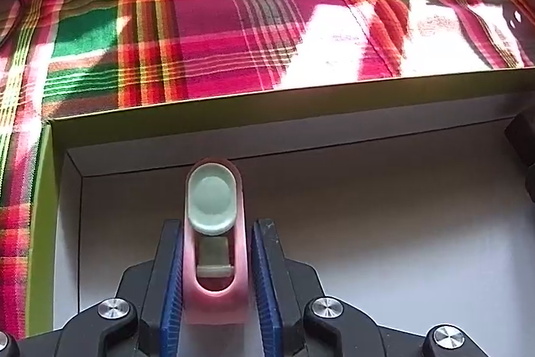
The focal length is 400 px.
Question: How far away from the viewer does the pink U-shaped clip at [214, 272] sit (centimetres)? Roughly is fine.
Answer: 10 centimetres

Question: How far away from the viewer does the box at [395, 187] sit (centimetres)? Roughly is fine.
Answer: 14 centimetres

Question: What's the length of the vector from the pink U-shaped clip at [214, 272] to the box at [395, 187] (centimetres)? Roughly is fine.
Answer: 8 centimetres

